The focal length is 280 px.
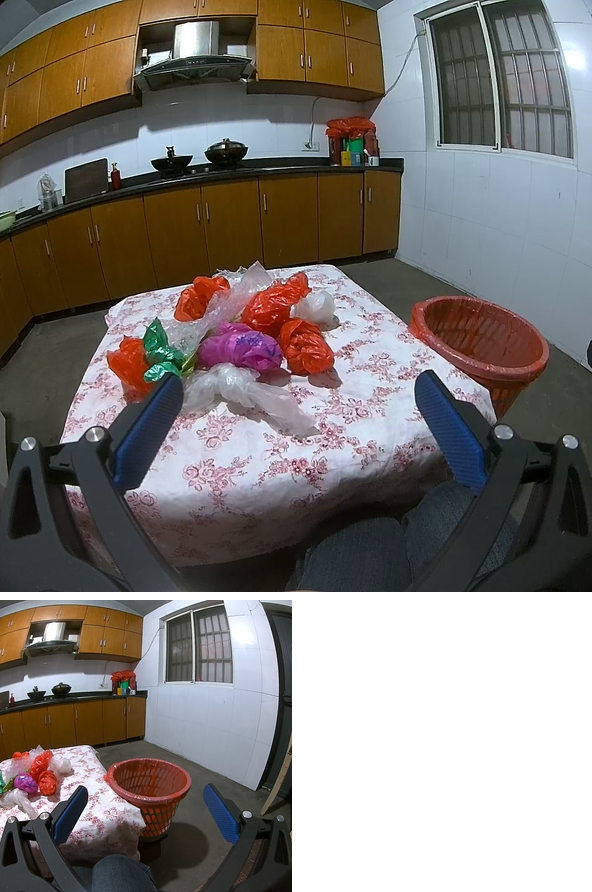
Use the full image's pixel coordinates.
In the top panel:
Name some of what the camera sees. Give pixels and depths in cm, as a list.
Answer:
- floral tablecloth [256, 458]: 24.3 cm
- red lined basket [480, 340]: 53.4 cm

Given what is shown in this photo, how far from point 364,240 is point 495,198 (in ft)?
3.58

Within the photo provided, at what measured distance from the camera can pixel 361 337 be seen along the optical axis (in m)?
0.43

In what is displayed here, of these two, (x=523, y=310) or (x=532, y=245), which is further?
(x=523, y=310)

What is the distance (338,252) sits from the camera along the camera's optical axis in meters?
2.11

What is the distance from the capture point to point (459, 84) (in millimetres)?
1347

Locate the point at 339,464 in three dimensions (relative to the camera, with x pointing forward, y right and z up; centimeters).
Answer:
(23.6, 4.2, -16.4)

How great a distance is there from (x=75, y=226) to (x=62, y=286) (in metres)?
0.43

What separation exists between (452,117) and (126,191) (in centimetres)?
233.9

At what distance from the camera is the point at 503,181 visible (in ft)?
3.87

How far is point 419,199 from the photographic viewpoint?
74.56 inches

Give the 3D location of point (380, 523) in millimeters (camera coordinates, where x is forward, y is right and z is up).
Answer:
(246, 102, -281)

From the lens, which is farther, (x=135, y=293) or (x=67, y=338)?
(x=135, y=293)

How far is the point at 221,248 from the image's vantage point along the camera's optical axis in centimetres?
178.5

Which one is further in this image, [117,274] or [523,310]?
[117,274]

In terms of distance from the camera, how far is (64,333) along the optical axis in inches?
53.19

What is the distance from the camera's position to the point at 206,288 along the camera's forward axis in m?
0.41

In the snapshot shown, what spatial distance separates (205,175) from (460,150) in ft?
5.46
